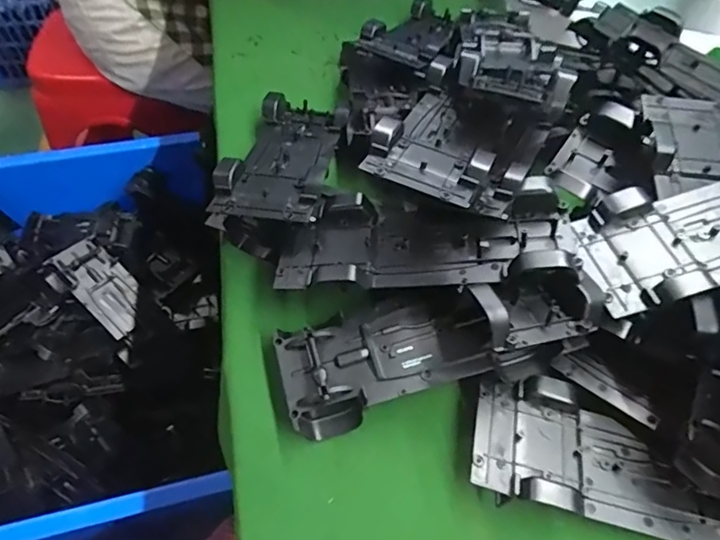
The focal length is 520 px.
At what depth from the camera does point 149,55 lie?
2.971ft

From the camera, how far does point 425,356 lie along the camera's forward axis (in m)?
0.334

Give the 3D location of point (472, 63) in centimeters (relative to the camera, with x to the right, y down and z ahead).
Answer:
(7.9, -14.5, 36.4)

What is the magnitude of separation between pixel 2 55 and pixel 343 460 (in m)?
1.959

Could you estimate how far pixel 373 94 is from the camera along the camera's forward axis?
474 millimetres

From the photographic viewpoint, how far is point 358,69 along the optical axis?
0.513 meters

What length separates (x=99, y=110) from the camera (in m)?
1.033

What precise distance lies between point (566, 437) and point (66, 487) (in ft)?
1.873

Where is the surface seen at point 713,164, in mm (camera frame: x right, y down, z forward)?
(248, -74, 368)

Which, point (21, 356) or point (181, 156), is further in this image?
point (181, 156)

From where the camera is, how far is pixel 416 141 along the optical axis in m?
0.363

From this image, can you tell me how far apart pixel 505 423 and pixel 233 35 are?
485 mm

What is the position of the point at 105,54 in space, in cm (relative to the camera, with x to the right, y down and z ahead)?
(-45.5, -38.6, 91.6)

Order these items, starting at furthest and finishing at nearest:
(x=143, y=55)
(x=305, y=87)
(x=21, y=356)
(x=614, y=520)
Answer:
(x=143, y=55), (x=21, y=356), (x=305, y=87), (x=614, y=520)

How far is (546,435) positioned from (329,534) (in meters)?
0.144

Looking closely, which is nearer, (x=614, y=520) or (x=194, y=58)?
(x=614, y=520)

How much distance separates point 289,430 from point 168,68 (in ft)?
2.635

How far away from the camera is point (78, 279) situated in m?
0.632

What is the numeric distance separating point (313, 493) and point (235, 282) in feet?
0.544

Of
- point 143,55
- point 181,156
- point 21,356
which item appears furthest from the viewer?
point 143,55

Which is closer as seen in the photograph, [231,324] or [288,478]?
[288,478]

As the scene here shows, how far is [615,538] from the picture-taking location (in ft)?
0.994

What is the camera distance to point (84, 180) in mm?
800
